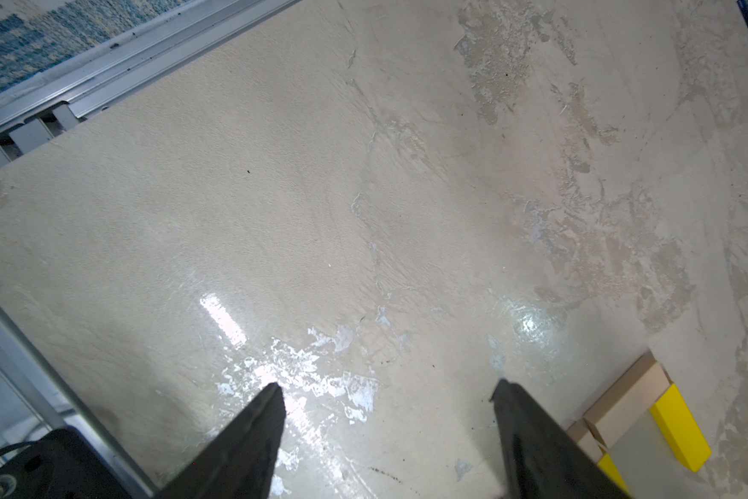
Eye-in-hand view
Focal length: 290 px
Query: Distance between end-effector fingertips and the yellow bar at column 673, row 416 (centimetres)?
Result: approx. 35.2 cm
